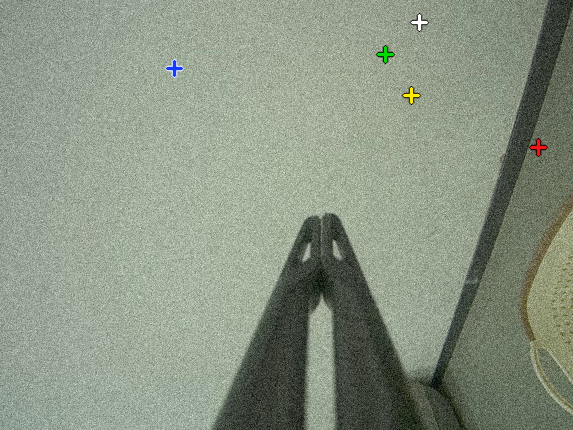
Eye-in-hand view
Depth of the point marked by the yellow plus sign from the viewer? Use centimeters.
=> 48.5 centimetres
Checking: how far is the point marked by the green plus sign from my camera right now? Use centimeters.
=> 44.9 centimetres
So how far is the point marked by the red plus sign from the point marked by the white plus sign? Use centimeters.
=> 30.6 centimetres
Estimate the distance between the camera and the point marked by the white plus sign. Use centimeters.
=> 42.4 centimetres
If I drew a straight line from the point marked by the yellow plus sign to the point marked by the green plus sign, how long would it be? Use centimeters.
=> 8.4 centimetres
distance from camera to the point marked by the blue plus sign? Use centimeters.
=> 42.2 centimetres
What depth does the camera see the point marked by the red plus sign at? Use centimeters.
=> 48.3 centimetres
